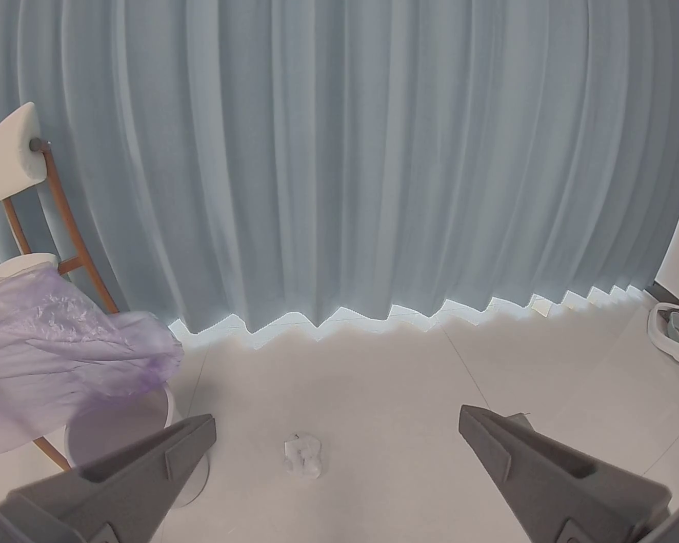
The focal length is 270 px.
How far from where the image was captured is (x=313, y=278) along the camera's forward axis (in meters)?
0.763

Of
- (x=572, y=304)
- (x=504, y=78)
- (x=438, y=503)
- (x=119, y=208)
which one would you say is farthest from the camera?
(x=572, y=304)

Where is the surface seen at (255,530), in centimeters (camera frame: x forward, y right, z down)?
(36.0, -16.3, 49.5)

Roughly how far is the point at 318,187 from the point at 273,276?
321 millimetres

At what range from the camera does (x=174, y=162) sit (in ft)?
1.923

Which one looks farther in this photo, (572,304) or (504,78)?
(572,304)

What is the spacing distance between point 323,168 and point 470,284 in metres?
0.621

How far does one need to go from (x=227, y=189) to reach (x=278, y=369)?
1.655 ft

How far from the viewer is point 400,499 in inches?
16.41

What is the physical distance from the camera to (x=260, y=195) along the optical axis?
2.229 feet

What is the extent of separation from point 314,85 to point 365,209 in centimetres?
33.6

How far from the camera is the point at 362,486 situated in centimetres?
44.6

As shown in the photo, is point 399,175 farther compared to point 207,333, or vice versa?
point 207,333

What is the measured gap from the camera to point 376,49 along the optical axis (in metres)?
0.512

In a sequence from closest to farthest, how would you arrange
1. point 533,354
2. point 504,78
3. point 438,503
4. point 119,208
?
point 438,503
point 504,78
point 119,208
point 533,354

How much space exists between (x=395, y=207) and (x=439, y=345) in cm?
45.5

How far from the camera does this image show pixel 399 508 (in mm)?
400

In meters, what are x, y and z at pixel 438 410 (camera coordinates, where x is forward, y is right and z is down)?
(0.597, 0.252, 0.350)

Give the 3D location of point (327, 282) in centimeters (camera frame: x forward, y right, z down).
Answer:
(80.7, -3.7, 3.4)

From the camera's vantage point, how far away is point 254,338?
2.750 feet

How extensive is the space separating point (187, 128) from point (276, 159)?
246mm

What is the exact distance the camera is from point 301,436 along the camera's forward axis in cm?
55.0

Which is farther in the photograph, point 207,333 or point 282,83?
point 207,333
